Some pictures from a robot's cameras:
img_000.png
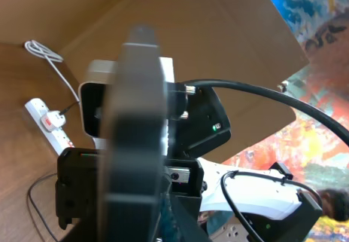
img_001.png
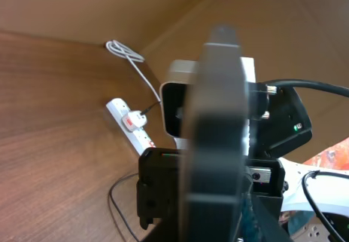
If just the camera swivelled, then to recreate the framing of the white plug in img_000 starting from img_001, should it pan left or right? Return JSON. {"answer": "right"}
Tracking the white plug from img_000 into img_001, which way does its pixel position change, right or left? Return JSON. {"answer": "right"}
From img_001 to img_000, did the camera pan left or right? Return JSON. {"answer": "right"}
